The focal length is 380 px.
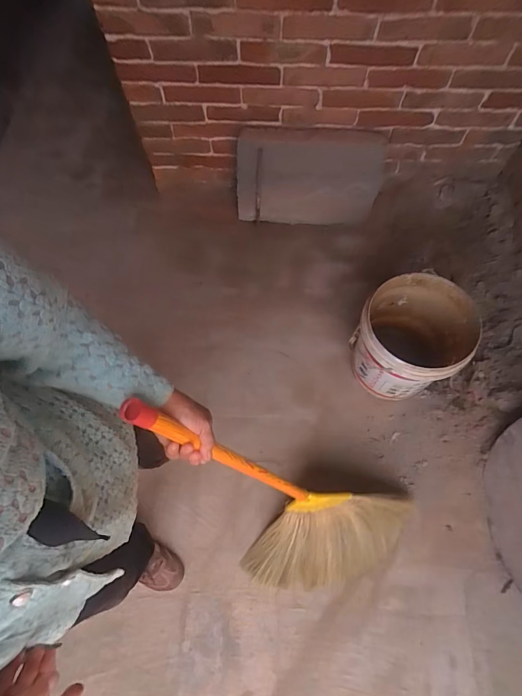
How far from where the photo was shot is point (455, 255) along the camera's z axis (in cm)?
120.7

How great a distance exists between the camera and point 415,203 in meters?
1.208

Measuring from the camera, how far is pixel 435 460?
1092 millimetres

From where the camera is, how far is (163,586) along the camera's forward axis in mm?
995

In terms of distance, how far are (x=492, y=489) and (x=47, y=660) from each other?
105.7 cm

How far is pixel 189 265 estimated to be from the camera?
136.4 centimetres

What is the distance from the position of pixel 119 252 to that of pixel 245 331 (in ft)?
1.903

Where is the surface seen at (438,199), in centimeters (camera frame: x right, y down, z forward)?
(55.2, -46.2, 118.2)

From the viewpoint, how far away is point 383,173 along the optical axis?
3.787 ft

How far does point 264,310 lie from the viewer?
127.9cm

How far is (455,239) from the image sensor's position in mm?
1199

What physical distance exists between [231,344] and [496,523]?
892 mm

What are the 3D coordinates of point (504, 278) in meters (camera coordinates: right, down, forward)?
(0.723, -0.206, 1.129)

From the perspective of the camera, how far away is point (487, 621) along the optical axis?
3.169 feet

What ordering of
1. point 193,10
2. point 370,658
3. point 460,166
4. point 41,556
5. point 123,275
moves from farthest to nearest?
point 123,275
point 460,166
point 370,658
point 193,10
point 41,556

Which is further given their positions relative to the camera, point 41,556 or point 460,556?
point 460,556

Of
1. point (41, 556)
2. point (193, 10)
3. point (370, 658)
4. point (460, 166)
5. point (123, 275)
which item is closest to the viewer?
point (41, 556)

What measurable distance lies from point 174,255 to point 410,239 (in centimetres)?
81.5

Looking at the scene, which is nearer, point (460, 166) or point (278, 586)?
point (278, 586)

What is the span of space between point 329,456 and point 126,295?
84.6cm

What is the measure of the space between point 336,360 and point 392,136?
65.2 cm

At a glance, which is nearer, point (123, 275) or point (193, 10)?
point (193, 10)

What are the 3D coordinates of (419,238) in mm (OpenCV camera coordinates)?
(519, -358, 1238)
